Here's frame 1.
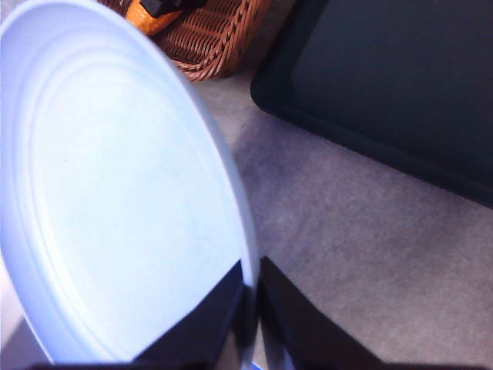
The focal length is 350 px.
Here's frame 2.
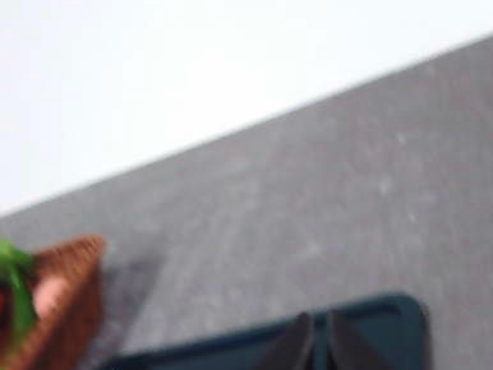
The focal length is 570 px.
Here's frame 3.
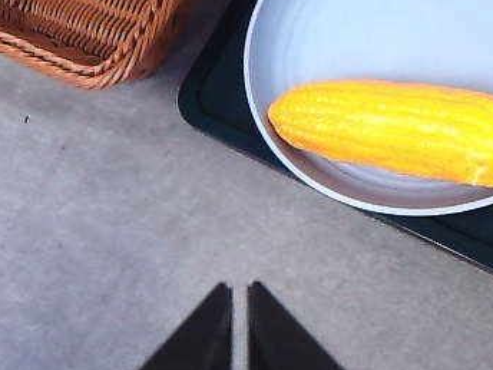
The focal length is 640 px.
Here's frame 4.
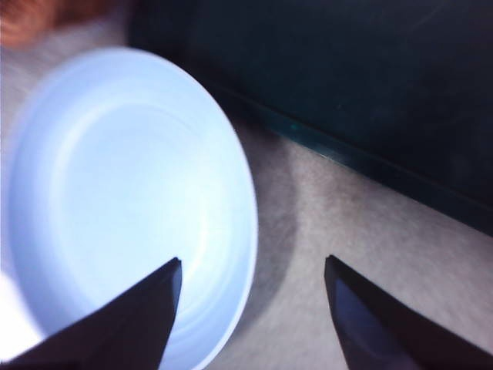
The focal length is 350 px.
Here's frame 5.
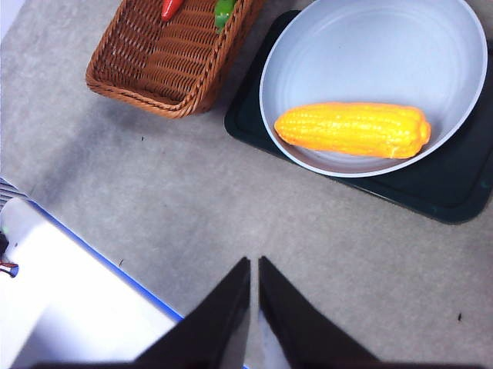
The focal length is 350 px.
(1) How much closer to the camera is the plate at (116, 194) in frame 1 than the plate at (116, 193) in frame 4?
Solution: 2.5in
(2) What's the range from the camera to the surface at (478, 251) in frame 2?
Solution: 14.3in
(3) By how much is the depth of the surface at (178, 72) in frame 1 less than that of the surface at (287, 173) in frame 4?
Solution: 3.3in
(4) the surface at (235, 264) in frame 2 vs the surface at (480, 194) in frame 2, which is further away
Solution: the surface at (235, 264) in frame 2
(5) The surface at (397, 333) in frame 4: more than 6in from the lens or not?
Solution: no
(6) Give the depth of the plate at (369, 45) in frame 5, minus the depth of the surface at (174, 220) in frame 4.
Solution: 5.0in
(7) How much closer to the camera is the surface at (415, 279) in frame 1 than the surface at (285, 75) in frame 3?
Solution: 4.8in
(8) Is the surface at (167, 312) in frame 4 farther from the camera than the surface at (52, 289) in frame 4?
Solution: no
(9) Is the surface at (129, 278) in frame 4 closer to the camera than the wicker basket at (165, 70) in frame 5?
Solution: yes
